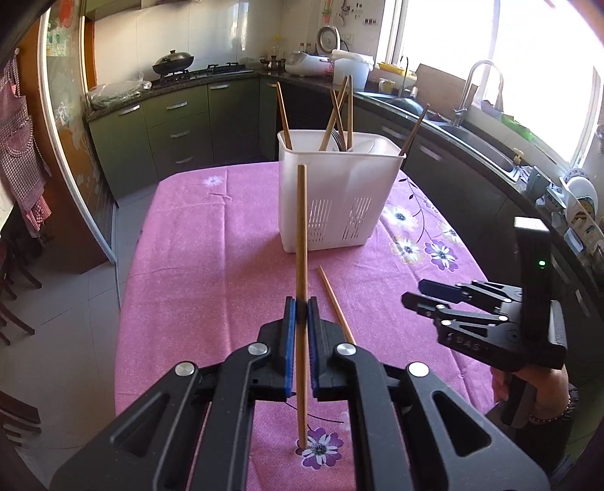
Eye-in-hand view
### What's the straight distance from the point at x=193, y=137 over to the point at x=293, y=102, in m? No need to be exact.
0.78m

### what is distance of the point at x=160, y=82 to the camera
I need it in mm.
1151mm

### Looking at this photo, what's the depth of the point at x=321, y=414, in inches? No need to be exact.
7in

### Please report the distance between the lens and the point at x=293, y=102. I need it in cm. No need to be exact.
120cm

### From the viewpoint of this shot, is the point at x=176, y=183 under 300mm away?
No

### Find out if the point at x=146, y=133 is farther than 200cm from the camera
No

